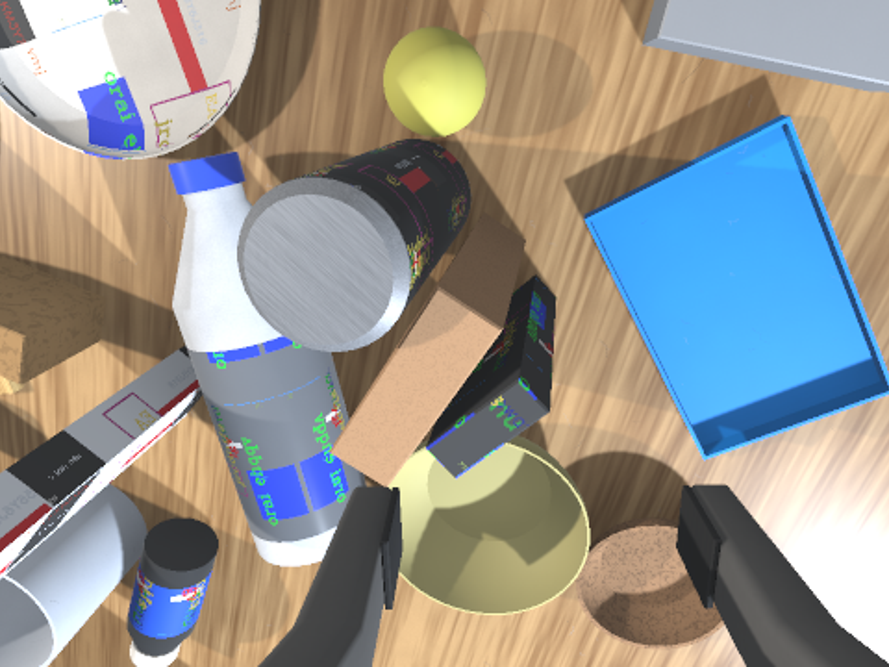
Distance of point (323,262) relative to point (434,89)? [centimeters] 10
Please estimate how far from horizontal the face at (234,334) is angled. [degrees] 14
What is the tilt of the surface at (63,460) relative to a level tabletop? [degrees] 90
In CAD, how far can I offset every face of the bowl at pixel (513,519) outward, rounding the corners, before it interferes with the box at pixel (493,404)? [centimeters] 3
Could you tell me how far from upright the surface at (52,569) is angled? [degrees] 1
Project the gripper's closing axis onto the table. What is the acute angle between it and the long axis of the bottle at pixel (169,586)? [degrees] 67
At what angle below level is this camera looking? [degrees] 66
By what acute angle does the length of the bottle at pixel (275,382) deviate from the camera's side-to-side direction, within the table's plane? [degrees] 79
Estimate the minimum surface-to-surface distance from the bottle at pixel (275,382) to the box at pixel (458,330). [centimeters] 3
